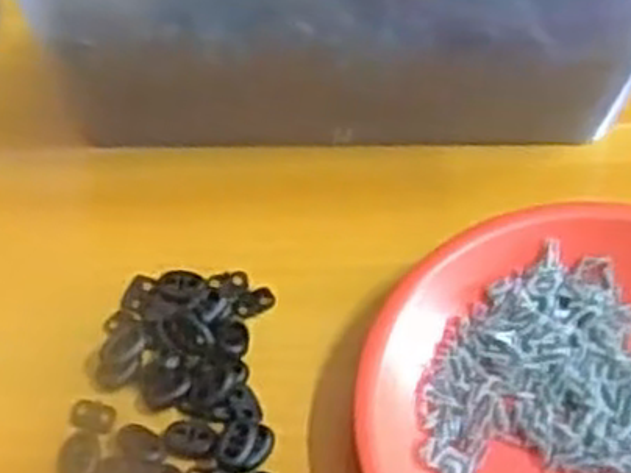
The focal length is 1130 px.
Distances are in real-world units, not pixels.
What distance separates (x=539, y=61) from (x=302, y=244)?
0.413ft

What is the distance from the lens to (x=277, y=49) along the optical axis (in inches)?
18.68

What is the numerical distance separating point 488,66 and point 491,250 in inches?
3.09

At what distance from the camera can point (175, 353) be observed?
46.5cm

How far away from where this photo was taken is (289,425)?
0.46 meters

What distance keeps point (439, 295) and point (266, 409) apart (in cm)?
8.5

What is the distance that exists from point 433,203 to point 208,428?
0.493 ft

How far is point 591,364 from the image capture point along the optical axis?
1.522 feet

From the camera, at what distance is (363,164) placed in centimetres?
53.3

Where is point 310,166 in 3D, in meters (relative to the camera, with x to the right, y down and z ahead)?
(-0.004, -0.032, 0.531)

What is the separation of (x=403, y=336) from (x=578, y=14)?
149mm

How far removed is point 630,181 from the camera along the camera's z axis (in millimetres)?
534

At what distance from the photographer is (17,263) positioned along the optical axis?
0.50 metres

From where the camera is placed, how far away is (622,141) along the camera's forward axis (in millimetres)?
545

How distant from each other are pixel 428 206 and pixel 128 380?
0.16 m

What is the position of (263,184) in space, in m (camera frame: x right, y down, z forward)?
(-0.025, -0.023, 0.523)

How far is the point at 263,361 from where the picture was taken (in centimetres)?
47.2

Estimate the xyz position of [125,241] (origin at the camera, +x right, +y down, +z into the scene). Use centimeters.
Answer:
(-8.6, 0.2, 50.4)
